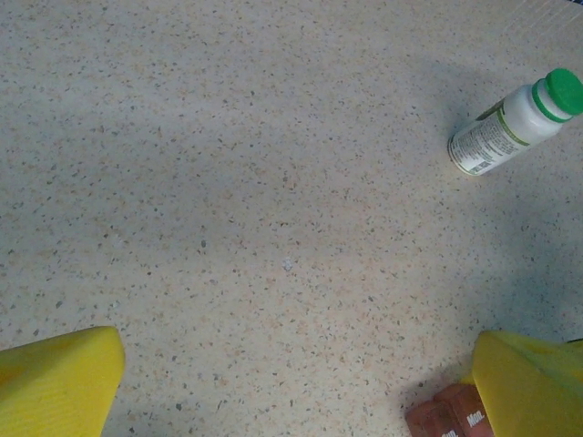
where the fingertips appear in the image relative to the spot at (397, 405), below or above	above
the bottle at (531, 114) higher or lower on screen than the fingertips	higher
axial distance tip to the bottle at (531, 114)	22.3 cm
